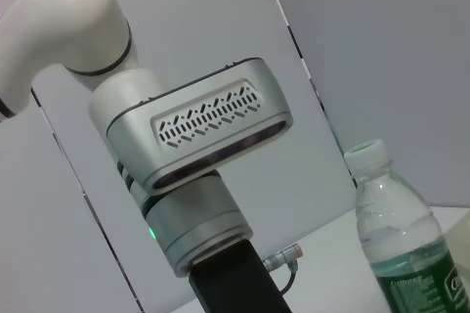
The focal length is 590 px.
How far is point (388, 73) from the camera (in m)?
0.790
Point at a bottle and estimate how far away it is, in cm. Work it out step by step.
Pixel: (416, 279)
Edge pixels: (372, 270), (445, 239)
Size in the image = √((445 - 372)² + (270 - 239)²) = 79 px
Physical size ≈ 5.8 cm
Distance from the camera = focal length × physical size / size in the image = 590 × 5.8 / 79 = 43.3 cm
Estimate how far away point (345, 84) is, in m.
0.891
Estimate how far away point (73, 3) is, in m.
0.385
